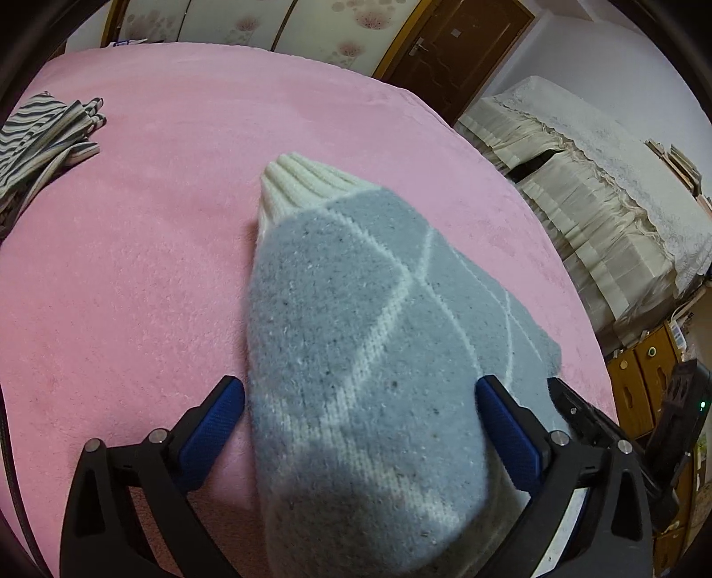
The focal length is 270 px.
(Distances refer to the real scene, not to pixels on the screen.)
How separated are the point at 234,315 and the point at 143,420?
0.07m

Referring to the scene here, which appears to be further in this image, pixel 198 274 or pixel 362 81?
pixel 362 81

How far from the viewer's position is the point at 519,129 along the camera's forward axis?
1010 mm

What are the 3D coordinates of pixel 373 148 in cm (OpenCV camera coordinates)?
(2.5, -21.1, 33.5)

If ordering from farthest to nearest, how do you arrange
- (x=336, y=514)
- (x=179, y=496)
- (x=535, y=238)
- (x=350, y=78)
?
(x=350, y=78), (x=535, y=238), (x=336, y=514), (x=179, y=496)

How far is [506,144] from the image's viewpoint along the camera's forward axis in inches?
41.86

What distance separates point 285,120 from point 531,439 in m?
0.39

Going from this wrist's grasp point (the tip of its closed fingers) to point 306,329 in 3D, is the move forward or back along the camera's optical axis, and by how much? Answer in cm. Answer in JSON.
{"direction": "back", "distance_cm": 3.3}

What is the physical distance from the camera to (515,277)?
292 millimetres

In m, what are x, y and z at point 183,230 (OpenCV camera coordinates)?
(-0.102, -0.043, 0.137)

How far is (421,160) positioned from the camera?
0.39 meters

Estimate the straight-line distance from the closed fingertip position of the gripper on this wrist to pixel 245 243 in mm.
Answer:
99

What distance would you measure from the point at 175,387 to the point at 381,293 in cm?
9.4

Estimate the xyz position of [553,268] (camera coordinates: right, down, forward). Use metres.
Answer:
(0.339, -0.058, 0.379)

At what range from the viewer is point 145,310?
10.1 cm

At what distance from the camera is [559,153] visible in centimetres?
84.2

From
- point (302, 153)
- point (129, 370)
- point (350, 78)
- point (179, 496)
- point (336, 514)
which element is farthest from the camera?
point (350, 78)

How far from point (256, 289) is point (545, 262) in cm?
44.8

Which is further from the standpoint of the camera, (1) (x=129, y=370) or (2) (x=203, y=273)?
(2) (x=203, y=273)

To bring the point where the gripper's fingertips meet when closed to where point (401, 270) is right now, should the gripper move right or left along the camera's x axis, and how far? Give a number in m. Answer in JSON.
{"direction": "right", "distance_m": 0.020}

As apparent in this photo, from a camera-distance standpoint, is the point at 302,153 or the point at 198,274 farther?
the point at 302,153

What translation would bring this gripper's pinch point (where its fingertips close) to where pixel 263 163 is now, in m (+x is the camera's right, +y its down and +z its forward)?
(-0.083, -0.161, 0.087)

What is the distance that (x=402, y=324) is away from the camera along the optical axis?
0.10 meters

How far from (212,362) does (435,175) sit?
0.39 meters

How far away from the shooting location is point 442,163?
42.0 centimetres

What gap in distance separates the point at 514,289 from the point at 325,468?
0.28 m

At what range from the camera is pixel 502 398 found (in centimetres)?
8.9
